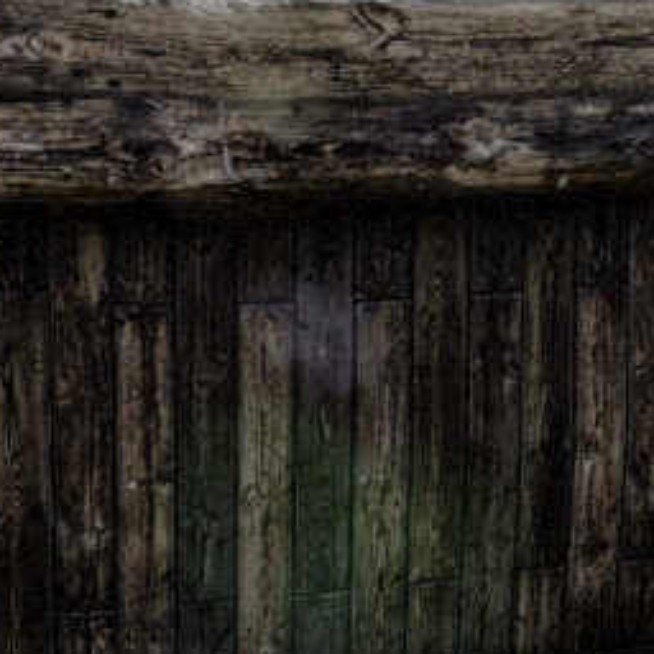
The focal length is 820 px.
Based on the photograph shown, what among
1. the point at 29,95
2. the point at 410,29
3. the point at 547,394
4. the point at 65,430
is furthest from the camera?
the point at 547,394

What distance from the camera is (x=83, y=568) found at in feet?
11.1

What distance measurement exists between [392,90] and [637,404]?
1.74 metres

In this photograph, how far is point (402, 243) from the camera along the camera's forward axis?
328 cm

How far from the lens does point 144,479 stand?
335 cm

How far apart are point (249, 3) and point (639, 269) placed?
1963 millimetres

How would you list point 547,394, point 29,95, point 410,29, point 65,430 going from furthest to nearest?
point 547,394, point 65,430, point 410,29, point 29,95

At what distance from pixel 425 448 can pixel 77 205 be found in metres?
1.73

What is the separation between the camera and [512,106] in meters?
3.13

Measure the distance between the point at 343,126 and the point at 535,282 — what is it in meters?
1.07

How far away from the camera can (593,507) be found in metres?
3.77

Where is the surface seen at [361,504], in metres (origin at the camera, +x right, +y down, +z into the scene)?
(0.13, 0.71, 3.57)

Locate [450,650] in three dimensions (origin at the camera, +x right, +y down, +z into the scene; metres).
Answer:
(0.53, 1.37, 3.87)

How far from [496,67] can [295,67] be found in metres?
0.79

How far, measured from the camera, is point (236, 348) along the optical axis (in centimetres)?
327

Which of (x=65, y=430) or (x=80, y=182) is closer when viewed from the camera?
(x=80, y=182)

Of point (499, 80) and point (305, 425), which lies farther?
point (305, 425)

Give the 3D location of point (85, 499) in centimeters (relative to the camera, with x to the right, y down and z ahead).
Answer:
(-96, 65, 332)

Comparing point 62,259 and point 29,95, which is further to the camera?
point 62,259

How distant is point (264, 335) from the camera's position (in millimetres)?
3273

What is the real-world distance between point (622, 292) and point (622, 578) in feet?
4.29

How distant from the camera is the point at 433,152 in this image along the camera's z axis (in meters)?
3.06

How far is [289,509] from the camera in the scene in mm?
3506
